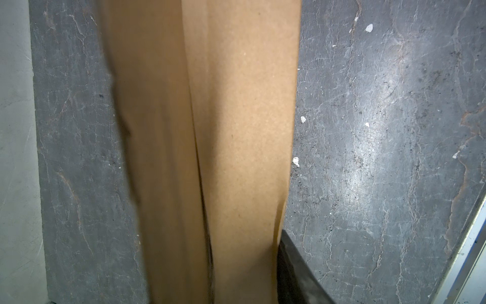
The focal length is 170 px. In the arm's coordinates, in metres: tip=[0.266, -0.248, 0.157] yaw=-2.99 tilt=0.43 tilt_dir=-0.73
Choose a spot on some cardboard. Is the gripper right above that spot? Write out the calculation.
Cardboard: at (243, 74)
Going straight down, the gripper lands at: (271, 168)
Gap right in the picture ≈ 0.005 m, ignoring height (the point only appears left of the landing spot because of the viewpoint)
Gap up in the picture ≈ 0.080 m
Picture right, in the arm's axes = (cos(yaw), sin(yaw)) = (cos(-2.99), sin(-2.99)) = (-0.989, -0.151)
Picture up, in the arm's axes = (-sin(yaw), cos(yaw)) = (0.151, -0.989)
Move = gap right × picture right + gap up × picture up = 0.005 × (-0.989, -0.151) + 0.080 × (0.151, -0.989) = (0.007, -0.080) m
Goal = tip + move = (0.266, -0.248) + (0.007, -0.080) = (0.273, -0.328) m
Distance to move = √(0.007² + (-0.080)²) = 0.080 m
Lined up (within 0.02 m)? 0.080 ≥ 0.02, so no
